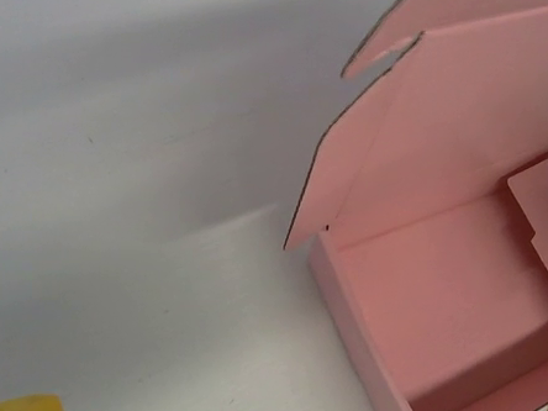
What distance separates pixel x=254, y=46 from the camera? Use mm.
about 294 mm

Note to self: check how much farther pixel x=532, y=206 is from the camera than pixel x=381, y=379. Use mm.
about 30 mm

Is it the case that pixel x=122, y=20 is closer to the camera than pixel x=361, y=254? Return a boolean.
false

